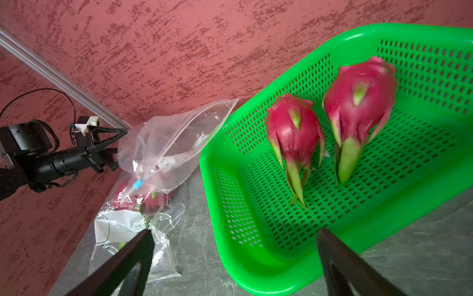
Should the end effector go left or right so it's aligned with the pink dragon fruit located at <358, 99>?
right
Report the depth value at the pink dragon fruit located at <358, 99>.
8.7 inches
Up or down, and how much, to bring the fingers in line with the pink dragon fruit located at <358, 99> in the wrist camera picture?
up: 1.6 inches
